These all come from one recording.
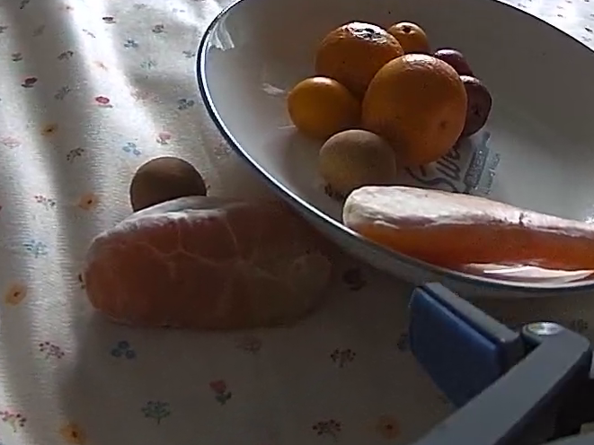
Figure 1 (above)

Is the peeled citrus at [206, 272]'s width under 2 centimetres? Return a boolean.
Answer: False
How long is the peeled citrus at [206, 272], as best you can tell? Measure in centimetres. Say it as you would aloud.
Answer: Eight centimetres
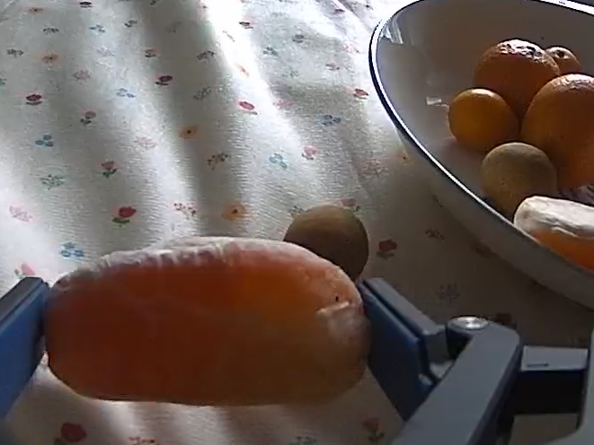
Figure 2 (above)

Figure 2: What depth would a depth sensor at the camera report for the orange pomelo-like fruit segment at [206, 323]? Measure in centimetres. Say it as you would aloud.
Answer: Twelve centimetres
